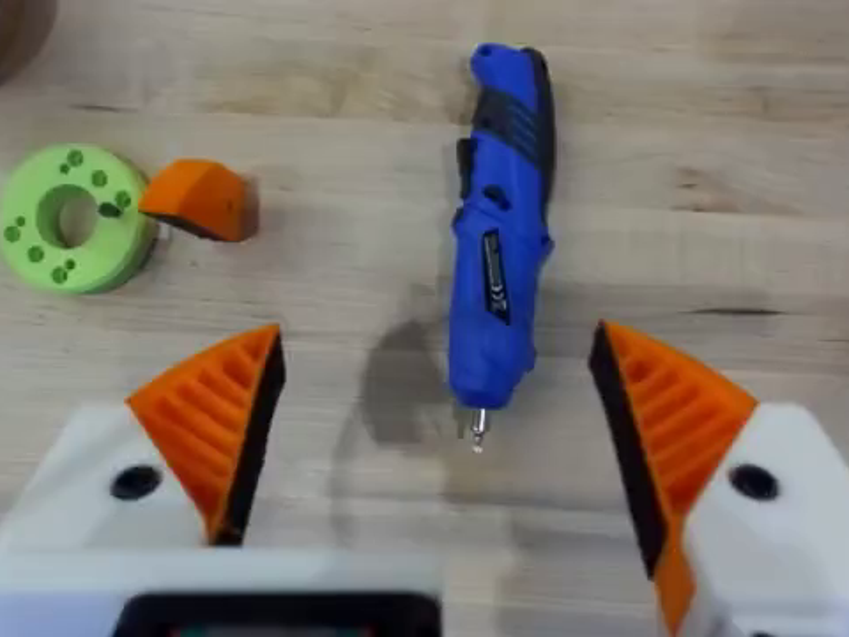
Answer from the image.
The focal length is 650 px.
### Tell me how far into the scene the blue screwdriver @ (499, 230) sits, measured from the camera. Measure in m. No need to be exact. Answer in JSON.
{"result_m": 0.35}

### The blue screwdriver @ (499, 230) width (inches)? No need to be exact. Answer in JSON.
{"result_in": 2}

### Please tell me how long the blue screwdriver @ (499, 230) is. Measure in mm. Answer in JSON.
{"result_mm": 202}

